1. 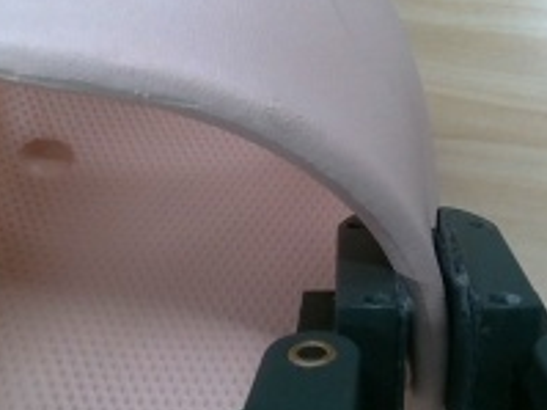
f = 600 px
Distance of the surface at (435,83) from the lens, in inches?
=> 8.3 in
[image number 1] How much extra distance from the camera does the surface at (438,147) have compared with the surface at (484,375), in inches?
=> 4.9 in
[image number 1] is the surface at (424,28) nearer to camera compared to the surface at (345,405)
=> No
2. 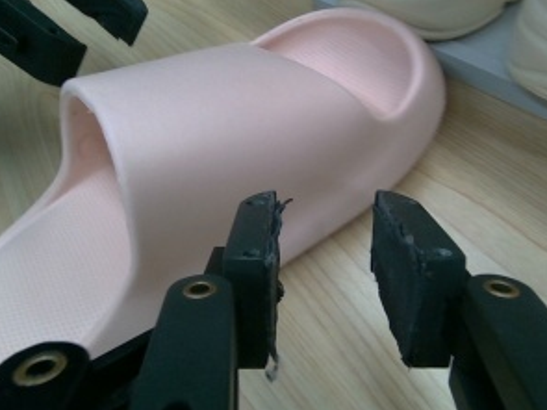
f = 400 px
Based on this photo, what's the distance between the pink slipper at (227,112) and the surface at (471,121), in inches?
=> 4.5 in
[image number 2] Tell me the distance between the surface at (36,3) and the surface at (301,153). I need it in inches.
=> 14.3 in
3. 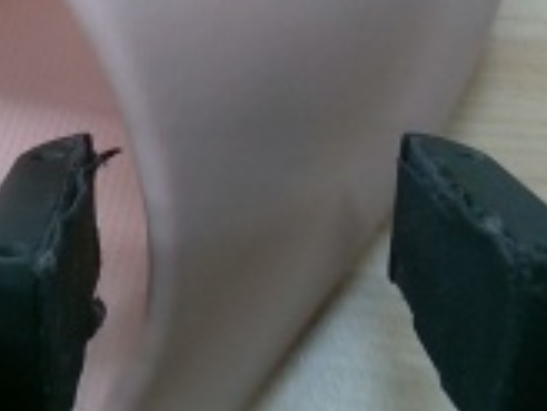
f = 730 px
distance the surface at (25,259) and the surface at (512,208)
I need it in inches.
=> 2.0 in
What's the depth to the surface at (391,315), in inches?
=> 5.4 in
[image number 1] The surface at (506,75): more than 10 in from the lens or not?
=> No
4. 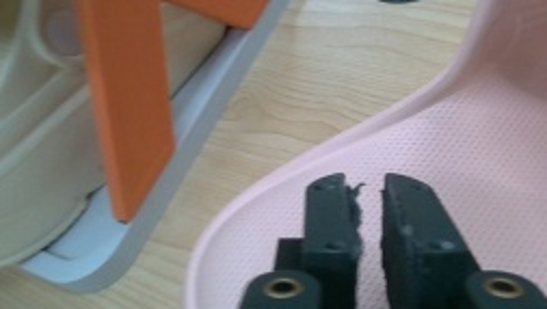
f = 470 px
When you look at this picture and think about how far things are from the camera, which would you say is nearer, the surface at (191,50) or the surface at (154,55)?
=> The surface at (154,55)
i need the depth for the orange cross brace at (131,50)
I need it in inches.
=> 6.9 in
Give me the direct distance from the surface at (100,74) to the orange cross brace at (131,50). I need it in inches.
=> 0.6 in
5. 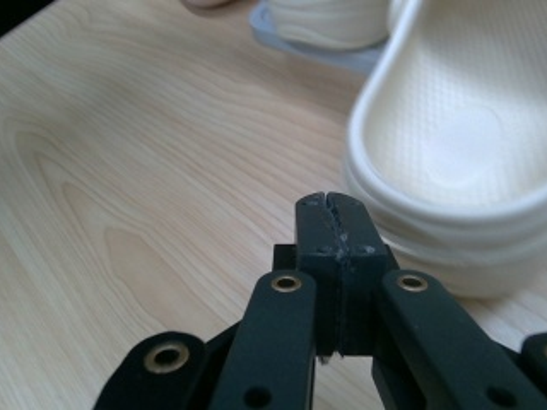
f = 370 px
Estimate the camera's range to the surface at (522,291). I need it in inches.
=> 5.5 in
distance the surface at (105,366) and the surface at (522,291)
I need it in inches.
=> 7.2 in
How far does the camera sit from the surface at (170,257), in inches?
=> 7.7 in
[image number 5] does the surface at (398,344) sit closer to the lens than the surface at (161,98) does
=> Yes
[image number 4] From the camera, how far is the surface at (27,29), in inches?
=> 6.9 in
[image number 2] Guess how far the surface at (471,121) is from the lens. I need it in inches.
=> 6.9 in
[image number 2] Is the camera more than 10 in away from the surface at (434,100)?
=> No
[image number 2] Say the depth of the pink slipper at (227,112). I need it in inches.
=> 4.9 in
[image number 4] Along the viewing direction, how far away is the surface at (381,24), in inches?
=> 8.9 in
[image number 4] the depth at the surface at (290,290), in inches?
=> 2.9 in
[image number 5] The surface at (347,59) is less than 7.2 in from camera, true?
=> No
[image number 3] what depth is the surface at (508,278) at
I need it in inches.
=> 2.9 in
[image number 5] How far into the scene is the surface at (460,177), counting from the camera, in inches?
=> 6.3 in
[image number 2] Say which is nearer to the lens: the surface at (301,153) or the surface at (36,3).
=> The surface at (301,153)
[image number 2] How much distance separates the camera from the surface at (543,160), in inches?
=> 6.1 in
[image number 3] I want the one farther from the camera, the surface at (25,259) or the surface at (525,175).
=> The surface at (525,175)
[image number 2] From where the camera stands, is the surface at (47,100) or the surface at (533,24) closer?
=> The surface at (533,24)
